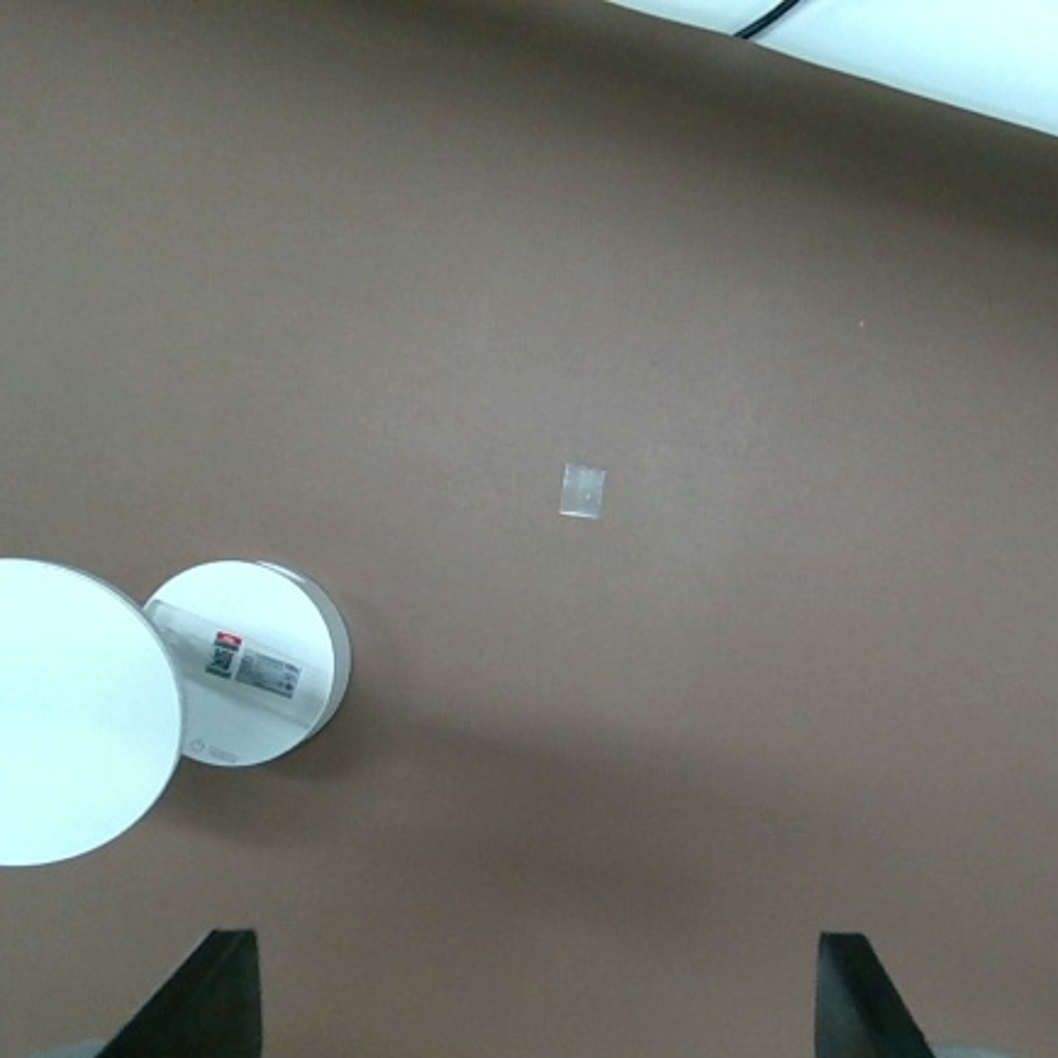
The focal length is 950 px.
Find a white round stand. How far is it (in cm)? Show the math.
Pixel: (254, 635)
Edge pixels: (229, 562), (282, 752)
Apparent size = sqrt((282 - 229)**2 + (752 - 562)**2) = 197 px
Physical size ~ 11.1 cm
Depth = focal length * physical size / apparent size = 950 * 11.1 / 197 = 53.5 cm
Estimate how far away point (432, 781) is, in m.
0.571
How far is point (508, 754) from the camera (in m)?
0.571
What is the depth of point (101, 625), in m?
0.349
